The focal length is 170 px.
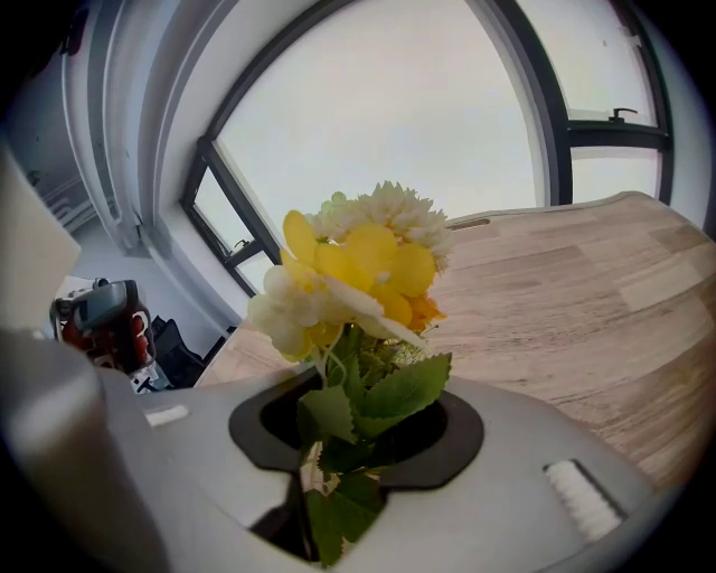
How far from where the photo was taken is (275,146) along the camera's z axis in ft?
2.403

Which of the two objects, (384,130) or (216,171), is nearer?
(384,130)

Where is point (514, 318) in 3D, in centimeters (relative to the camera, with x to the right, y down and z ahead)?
(19.2, 4.6, 16.4)

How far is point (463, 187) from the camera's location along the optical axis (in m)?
0.612

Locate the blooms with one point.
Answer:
(358, 270)

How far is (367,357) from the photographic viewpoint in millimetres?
85

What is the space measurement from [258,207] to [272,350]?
1132mm

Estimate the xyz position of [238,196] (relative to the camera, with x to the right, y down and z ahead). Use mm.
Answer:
(-847, -601, 968)

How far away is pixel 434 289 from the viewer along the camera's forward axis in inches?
10.61

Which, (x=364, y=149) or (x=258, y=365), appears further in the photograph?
(x=364, y=149)

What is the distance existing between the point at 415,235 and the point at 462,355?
0.535 ft

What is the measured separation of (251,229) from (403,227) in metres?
1.339

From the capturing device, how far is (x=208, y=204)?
1210 millimetres

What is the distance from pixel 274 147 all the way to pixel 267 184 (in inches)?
9.64

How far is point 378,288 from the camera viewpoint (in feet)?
0.269

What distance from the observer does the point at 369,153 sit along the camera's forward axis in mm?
653

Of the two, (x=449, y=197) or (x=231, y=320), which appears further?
(x=231, y=320)

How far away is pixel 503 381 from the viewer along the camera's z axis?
124mm
